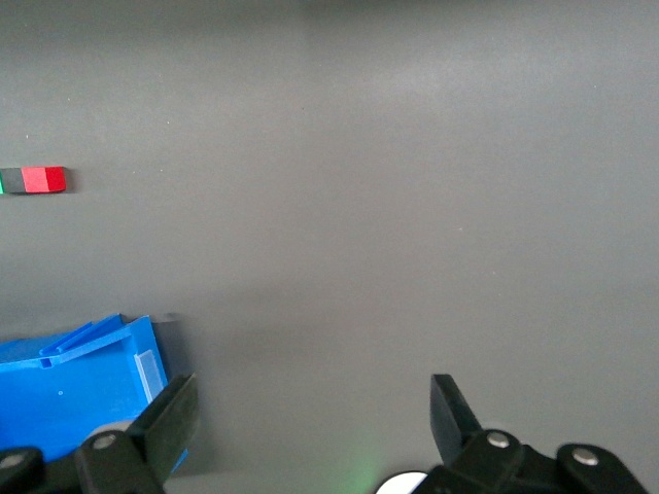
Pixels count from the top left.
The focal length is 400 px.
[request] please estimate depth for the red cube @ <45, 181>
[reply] About 21.9 in.
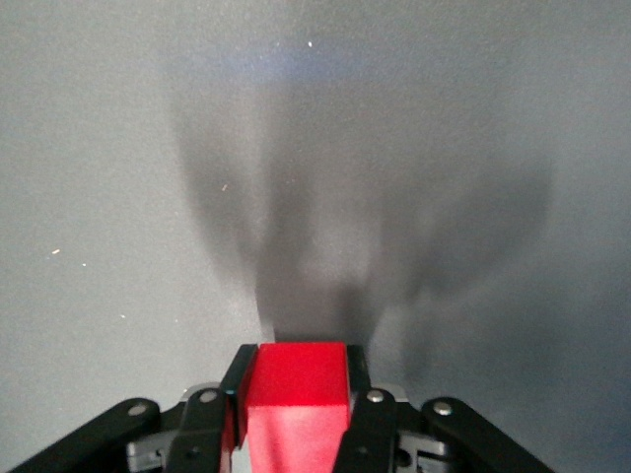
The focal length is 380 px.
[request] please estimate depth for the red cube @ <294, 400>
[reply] About 4.7 in.
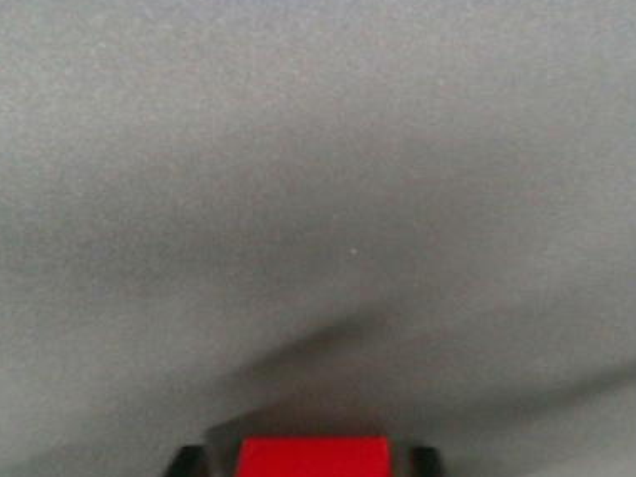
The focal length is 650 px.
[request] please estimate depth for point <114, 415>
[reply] About 6.0 in.
